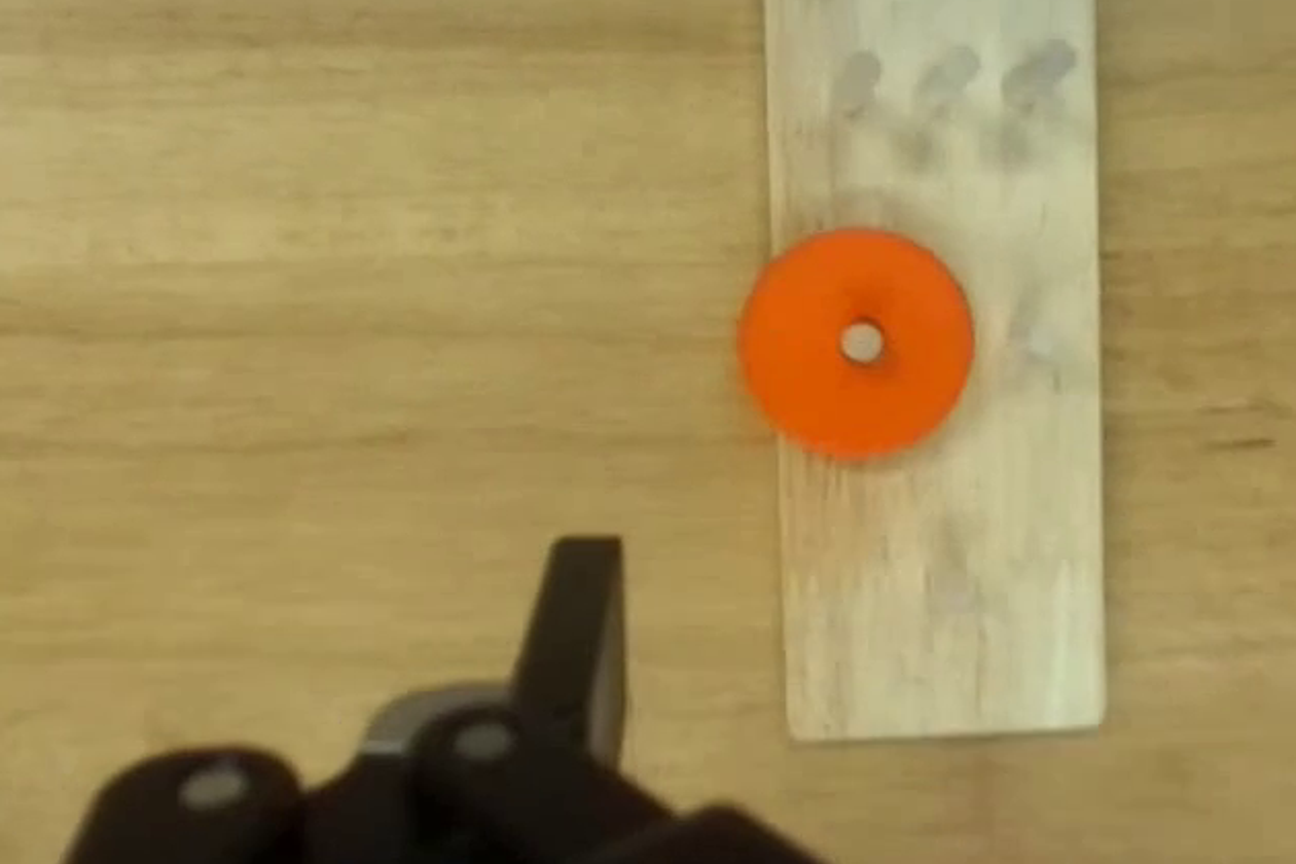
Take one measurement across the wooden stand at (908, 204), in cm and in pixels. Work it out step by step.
Real size ≈ 5.5 cm
Edges: (770, 207), (1097, 202)
Size in the image = √((1097 - 770)² + (207 - 202)²) = 327 px
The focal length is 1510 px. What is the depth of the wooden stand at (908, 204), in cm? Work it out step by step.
Distance = focal length · real size / size in the image = 1510 · 5.5 / 327 = 25.4 cm
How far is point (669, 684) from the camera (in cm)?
26.5
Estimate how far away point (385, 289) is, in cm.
25.9
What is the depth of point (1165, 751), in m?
0.27
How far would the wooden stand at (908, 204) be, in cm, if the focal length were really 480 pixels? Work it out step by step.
Distance = focal length · real size / size in the image = 480 · 5.5 / 327 = 8.1 cm
